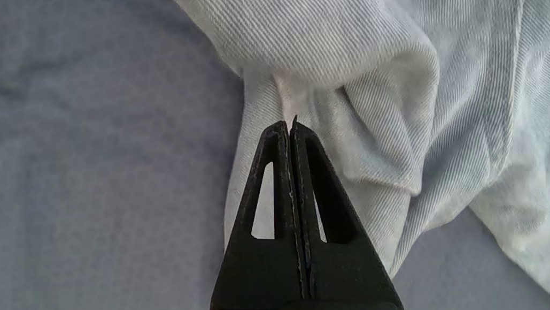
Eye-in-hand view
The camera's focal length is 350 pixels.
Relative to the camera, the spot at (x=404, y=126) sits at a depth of 0.170 metres.
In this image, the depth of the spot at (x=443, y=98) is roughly 0.180 metres.
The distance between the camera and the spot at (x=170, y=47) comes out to 0.170 metres.
